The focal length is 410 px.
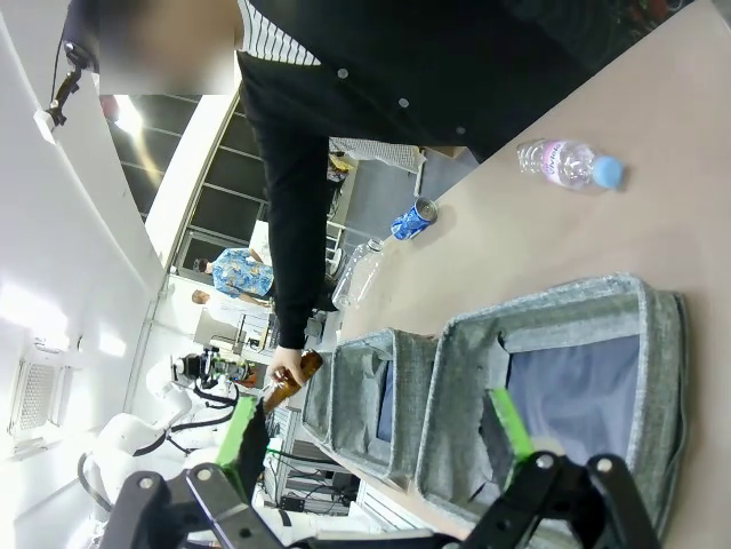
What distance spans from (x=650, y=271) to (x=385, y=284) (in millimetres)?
726

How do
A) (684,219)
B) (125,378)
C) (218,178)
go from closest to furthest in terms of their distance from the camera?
(684,219)
(125,378)
(218,178)

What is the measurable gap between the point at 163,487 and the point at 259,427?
0.05m

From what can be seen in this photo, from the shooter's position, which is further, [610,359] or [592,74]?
[592,74]

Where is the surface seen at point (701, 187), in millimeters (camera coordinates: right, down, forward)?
(297, -84, 272)

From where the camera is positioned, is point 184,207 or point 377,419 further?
point 184,207

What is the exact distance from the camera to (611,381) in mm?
325

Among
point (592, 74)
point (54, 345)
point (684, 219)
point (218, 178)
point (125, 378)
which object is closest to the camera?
point (684, 219)

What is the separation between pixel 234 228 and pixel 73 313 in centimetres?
373.3

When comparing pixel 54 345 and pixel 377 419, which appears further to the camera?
pixel 54 345

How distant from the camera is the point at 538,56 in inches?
18.83

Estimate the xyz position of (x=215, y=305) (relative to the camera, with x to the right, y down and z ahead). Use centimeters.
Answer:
(-197.1, 30.3, 513.2)

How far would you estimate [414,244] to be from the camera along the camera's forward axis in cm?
89.6

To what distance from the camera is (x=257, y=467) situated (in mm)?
125

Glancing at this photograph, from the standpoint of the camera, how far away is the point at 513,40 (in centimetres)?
45.9

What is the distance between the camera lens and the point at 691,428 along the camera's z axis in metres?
0.23

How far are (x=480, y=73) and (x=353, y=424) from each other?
26.47 inches

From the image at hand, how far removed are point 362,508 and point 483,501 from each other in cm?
76.0

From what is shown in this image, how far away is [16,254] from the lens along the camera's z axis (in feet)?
6.19

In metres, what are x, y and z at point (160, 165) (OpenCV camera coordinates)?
(-3.051, -1.733, 5.426)

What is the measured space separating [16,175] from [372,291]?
7.189 feet

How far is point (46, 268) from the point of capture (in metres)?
2.31

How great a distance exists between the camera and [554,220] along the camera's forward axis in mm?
474
